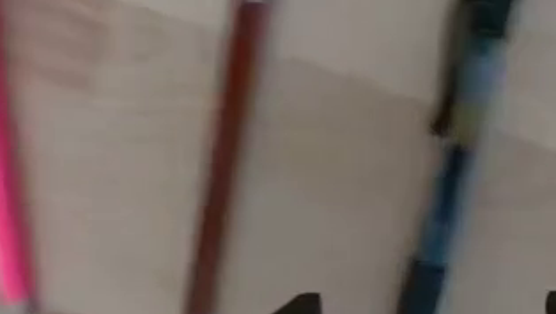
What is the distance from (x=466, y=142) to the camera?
0.475 feet

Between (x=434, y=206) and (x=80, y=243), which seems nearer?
(x=434, y=206)

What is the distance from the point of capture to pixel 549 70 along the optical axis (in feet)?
0.456

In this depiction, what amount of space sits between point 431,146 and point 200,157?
0.201 ft

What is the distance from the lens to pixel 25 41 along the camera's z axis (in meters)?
0.160

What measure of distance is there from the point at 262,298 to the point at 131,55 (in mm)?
74

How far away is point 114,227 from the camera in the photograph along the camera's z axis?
6.66 inches

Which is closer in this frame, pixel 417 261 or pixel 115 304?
pixel 417 261

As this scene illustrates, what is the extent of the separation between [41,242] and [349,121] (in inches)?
3.70

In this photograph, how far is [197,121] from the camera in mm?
158

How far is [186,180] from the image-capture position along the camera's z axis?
0.162 m

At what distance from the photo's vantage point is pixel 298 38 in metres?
0.148

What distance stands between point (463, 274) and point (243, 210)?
6.4 centimetres

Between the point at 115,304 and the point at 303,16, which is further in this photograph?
the point at 115,304

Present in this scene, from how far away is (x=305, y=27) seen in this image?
0.147 m

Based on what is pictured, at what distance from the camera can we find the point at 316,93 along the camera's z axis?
5.92 inches

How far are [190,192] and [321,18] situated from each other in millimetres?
58

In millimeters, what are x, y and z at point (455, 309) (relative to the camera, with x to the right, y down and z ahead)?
(52, 44, 159)

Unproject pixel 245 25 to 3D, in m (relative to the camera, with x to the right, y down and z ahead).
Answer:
(-0.007, -0.032, 0.149)

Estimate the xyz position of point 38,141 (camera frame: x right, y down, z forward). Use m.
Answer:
(-0.062, -0.004, 0.166)
